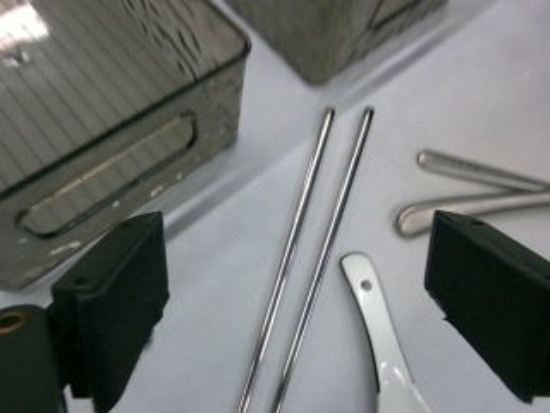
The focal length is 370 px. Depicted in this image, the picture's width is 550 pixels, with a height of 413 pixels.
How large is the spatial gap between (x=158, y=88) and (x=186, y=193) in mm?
73

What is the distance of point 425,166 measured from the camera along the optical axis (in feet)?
0.777

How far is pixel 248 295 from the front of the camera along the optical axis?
19.7 centimetres

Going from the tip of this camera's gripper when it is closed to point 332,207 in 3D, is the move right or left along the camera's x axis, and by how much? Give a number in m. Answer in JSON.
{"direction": "right", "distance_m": 0.026}

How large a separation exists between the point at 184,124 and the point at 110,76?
0.100m

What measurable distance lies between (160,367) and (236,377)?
0.121 feet

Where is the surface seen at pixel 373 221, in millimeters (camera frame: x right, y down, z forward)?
(58, 9, 221)

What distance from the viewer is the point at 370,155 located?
0.237 metres

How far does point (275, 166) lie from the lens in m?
0.226

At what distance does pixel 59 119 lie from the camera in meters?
0.217

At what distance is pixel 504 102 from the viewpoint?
26.6cm

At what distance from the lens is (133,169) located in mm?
166

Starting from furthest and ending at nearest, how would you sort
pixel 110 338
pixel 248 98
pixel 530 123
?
pixel 530 123 → pixel 248 98 → pixel 110 338

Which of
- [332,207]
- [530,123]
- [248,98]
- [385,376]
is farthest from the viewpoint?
[530,123]

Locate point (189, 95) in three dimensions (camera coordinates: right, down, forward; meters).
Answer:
(-0.035, -0.045, 0.152)

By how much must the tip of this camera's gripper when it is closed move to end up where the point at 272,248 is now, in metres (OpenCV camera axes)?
(-0.009, 0.016, 0.094)

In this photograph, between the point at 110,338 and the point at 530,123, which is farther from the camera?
the point at 530,123

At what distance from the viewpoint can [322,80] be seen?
243mm

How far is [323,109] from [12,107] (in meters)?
0.189

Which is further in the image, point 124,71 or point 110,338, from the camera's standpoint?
point 124,71

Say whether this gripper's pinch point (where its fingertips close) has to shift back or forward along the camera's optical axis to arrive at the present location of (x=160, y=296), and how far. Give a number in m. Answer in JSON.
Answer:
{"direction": "back", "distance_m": 0.022}

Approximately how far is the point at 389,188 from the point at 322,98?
7.4 cm

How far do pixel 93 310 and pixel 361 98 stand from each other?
228 millimetres

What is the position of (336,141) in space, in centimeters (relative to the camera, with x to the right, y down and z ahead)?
(3.9, -4.1, 23.7)

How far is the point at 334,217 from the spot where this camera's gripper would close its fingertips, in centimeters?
10.7

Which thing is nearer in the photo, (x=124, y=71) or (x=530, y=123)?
(x=124, y=71)

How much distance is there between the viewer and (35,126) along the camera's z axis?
0.700ft
